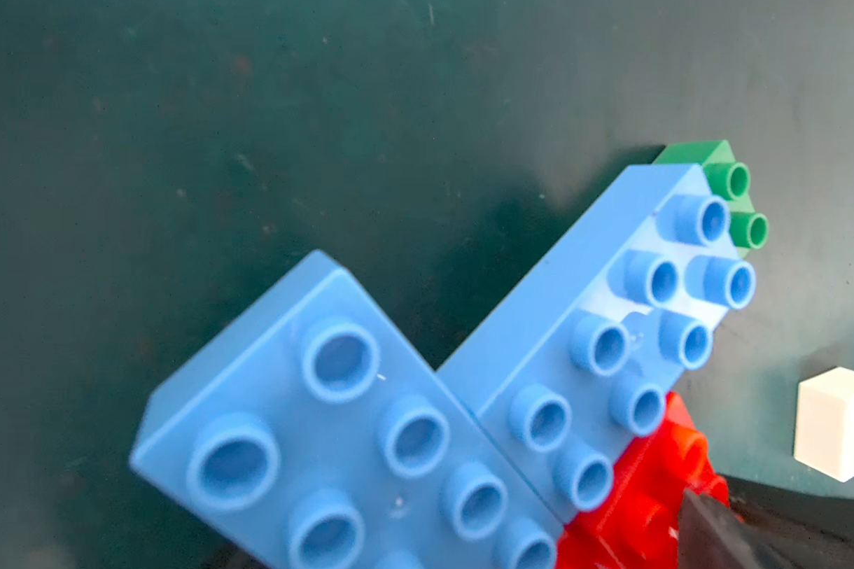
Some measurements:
Ignoring left-right and up-down, how far ahead of the fingers along the gripper's axis is the green building block near (722, 178), in centimetres?
roughly 5.2 cm
Shift the hand to face the green building block near (722, 178): how much over and up or down, in centimetres?
right by 5.7 cm / up by 5.2 cm
How far apart are the fingertips and the blue brick near (306, 434), in centimetres?
roughly 4.8 cm
